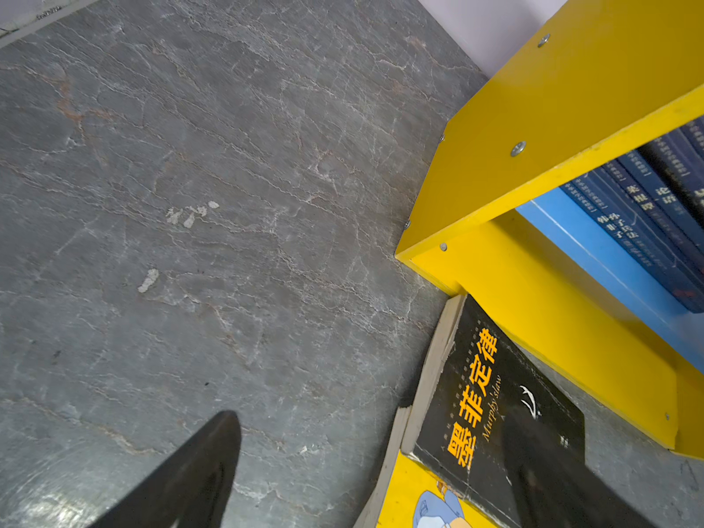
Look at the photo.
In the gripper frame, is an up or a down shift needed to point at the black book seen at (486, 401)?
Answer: Down.
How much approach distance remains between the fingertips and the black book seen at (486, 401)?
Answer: 5.0 in.
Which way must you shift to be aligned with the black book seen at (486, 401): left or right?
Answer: Right.
